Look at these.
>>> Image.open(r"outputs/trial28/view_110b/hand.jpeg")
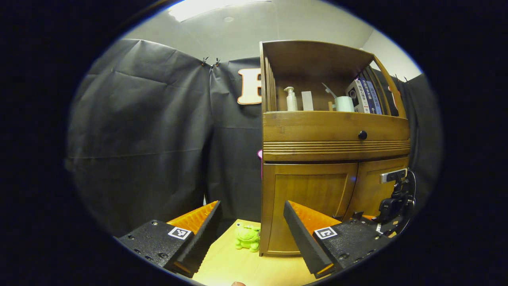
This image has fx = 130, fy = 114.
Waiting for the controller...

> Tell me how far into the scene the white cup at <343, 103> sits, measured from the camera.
15.1 inches
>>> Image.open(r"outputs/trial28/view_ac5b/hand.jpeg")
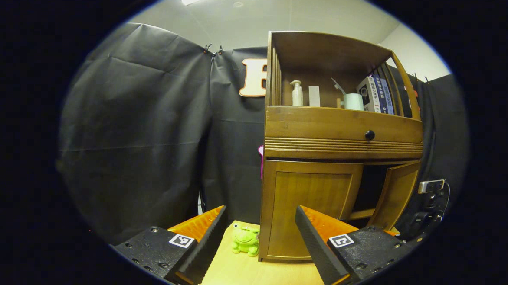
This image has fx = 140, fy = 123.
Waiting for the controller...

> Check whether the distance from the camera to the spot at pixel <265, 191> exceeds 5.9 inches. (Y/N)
Y
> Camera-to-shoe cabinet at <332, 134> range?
11.7 inches
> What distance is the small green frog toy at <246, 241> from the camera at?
18.3 inches
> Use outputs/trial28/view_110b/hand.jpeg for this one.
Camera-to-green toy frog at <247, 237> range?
17.4 inches
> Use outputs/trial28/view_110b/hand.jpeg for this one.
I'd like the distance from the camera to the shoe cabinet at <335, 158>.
10.9 inches
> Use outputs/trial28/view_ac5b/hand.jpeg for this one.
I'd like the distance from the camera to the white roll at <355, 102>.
15.6 inches
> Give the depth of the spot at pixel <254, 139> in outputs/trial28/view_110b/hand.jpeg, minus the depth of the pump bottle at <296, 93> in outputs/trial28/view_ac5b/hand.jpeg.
8.1 inches
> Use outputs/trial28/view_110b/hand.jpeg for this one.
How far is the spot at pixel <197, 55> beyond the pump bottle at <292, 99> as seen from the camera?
10.8 inches
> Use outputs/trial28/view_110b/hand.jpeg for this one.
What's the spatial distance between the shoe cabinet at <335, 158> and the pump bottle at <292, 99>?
15.1 inches
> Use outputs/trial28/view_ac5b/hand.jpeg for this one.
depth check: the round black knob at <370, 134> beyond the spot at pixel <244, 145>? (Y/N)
N
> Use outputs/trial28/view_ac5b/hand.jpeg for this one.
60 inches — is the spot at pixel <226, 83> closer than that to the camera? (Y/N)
Y
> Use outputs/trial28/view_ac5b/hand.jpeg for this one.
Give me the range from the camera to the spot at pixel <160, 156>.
18.3 inches
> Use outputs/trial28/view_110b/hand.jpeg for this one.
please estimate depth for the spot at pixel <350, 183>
10.7 inches
